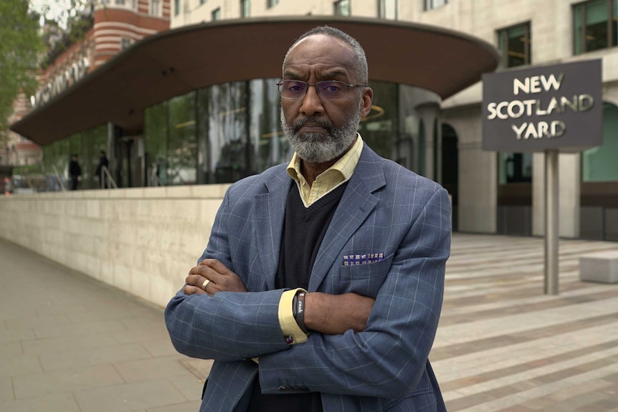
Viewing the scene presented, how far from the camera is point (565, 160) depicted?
20.7 m

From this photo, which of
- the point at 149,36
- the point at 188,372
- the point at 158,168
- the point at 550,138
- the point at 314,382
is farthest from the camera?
the point at 158,168

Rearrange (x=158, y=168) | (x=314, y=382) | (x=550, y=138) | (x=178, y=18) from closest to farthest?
(x=314, y=382), (x=550, y=138), (x=158, y=168), (x=178, y=18)

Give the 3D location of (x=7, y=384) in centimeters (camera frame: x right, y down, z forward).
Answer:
(-251, 149, 483)

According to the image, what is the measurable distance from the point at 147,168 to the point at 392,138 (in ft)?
27.8

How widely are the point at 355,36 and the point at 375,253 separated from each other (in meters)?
13.9

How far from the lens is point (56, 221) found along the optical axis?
14656 mm

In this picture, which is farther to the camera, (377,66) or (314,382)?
(377,66)

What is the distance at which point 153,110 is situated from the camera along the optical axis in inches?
774

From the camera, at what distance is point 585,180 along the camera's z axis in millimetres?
20703

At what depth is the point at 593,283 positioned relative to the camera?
10500 millimetres

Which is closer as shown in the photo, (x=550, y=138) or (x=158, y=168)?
(x=550, y=138)

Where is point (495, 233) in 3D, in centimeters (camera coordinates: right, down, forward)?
(757, 113, 2348)

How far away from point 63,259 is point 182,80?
6.17m

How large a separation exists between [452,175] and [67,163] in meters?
18.2

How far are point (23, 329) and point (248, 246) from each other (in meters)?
6.28

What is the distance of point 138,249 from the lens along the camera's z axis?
8930 millimetres

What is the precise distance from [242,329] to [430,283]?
1.75ft

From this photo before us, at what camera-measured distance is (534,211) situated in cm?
2173

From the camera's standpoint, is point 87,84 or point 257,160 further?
point 87,84

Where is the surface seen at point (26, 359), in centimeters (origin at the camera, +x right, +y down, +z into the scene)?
(-273, 148, 560)

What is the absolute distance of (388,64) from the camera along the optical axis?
16.1 meters

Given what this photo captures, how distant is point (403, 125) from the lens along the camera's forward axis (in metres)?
17.2
